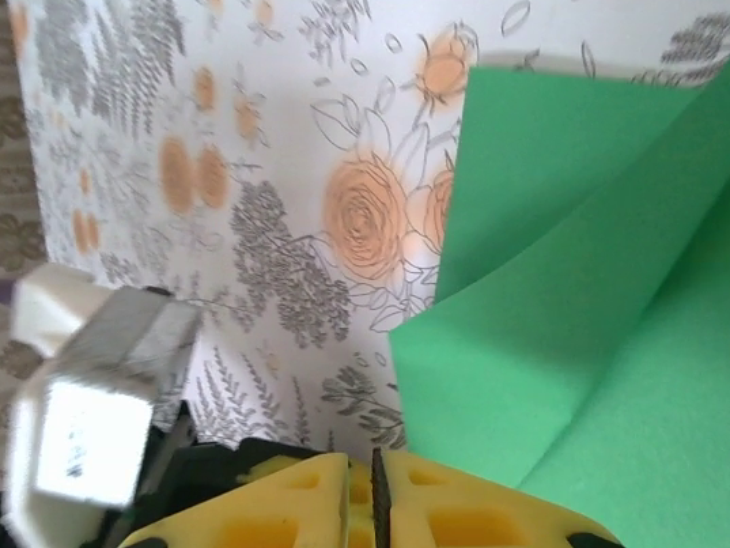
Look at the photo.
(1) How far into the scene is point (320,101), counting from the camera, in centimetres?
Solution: 18.0
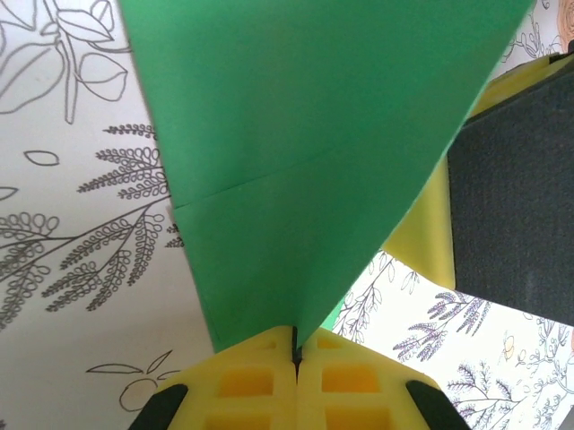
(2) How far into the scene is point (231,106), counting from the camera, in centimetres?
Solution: 8.7
